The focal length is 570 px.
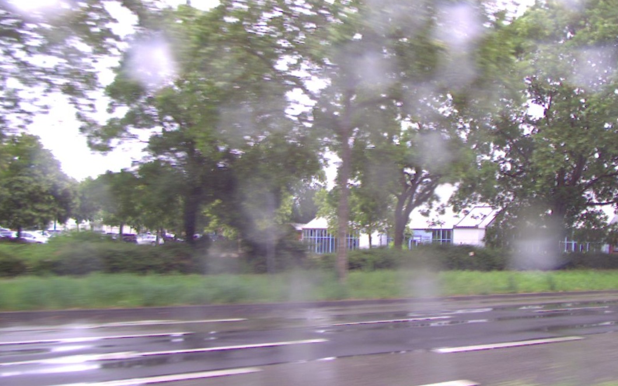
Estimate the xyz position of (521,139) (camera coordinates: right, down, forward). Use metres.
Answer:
(16.06, -3.93, 43.00)

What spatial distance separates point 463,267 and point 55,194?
127 ft

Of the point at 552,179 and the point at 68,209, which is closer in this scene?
the point at 552,179

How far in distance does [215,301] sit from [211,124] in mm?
5943

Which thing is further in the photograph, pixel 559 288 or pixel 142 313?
pixel 559 288

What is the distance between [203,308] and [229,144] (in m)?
9.75

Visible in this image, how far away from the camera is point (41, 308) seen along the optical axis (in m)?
12.9

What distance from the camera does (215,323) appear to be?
1448 centimetres

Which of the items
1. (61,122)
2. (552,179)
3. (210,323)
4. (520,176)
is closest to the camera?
(210,323)

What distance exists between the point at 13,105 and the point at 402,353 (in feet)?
39.7

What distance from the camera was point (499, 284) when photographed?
19561 mm

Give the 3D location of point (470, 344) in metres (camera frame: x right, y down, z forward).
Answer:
(2.54, 2.28, 8.71)

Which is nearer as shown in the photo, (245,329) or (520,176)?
(245,329)

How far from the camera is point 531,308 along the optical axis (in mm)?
13950

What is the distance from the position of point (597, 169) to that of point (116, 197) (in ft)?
100

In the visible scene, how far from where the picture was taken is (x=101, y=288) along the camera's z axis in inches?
535

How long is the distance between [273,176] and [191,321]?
1025 cm

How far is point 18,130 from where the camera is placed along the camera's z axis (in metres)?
15.8

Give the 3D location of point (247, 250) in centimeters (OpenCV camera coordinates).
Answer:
(-280, 257, 2675)

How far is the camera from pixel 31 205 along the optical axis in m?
49.7

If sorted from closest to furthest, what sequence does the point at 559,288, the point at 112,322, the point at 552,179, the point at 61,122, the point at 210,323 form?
the point at 112,322 → the point at 210,323 → the point at 61,122 → the point at 559,288 → the point at 552,179

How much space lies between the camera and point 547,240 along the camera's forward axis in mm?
40186

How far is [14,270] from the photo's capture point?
21546 mm
